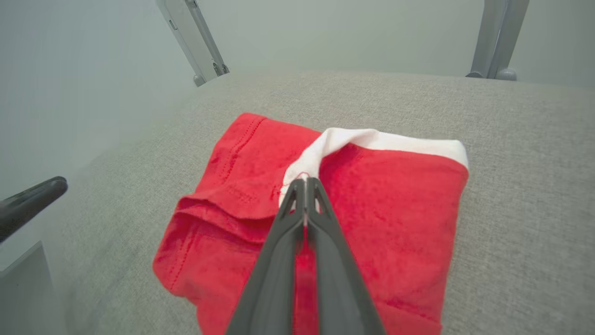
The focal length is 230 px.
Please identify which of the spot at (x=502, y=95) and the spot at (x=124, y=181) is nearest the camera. the spot at (x=502, y=95)
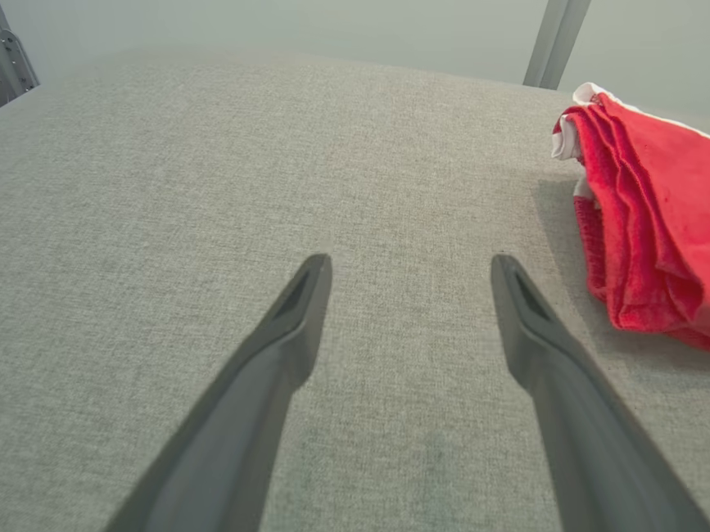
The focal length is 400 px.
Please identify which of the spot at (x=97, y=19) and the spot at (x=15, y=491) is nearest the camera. the spot at (x=15, y=491)
